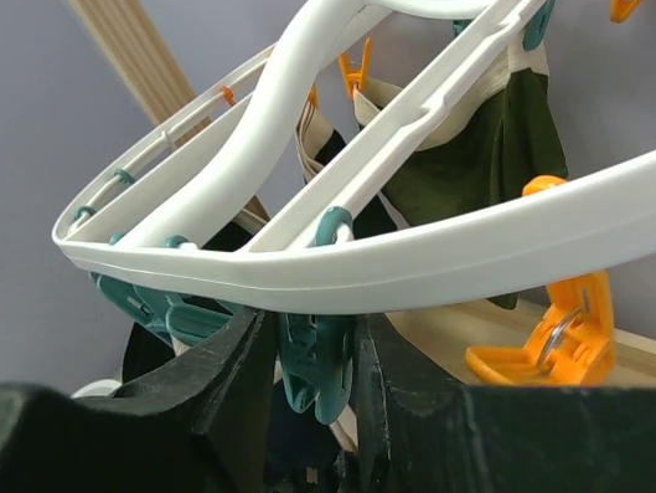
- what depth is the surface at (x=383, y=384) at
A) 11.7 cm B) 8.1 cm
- B
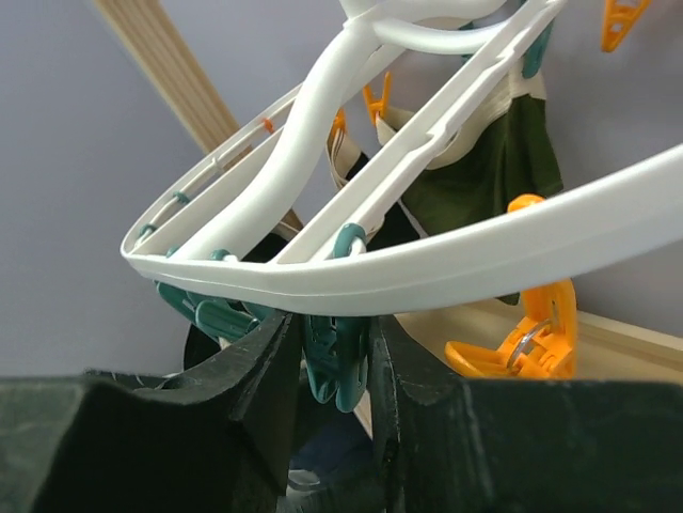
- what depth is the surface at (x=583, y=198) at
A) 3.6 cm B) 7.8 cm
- B
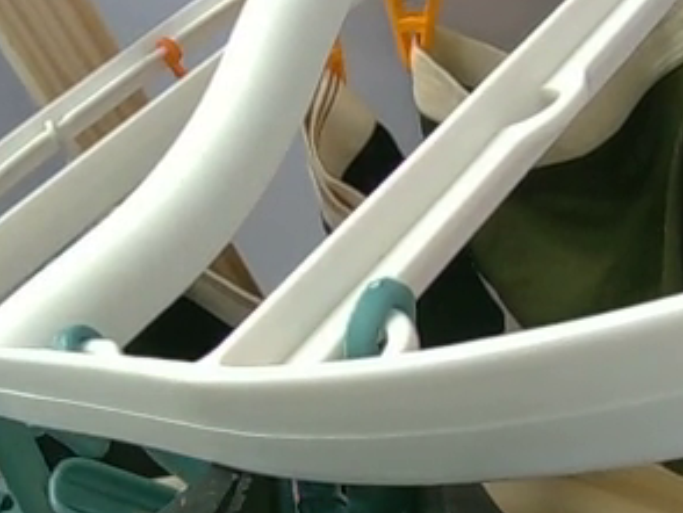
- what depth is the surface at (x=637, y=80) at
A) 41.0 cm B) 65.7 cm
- A
